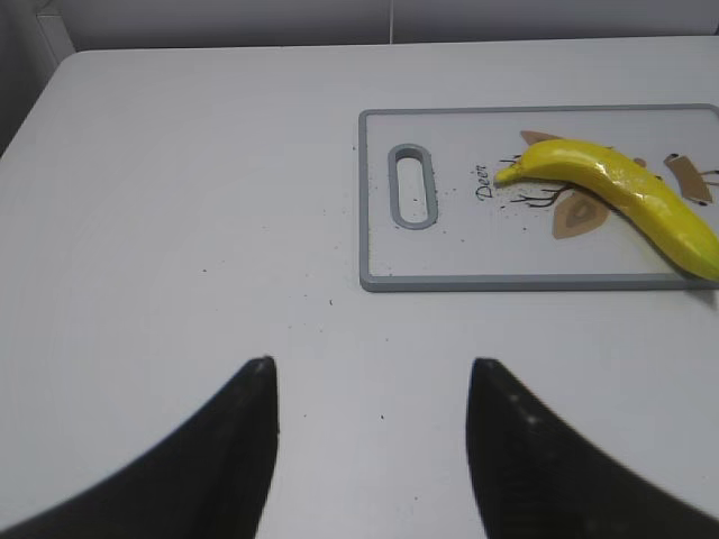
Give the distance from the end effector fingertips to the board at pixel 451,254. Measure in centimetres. 32.8 centimetres
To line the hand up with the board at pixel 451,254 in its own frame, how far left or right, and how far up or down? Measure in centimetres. 6.7 centimetres to the right, 8.3 centimetres down
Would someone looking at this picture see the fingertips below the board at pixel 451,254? yes
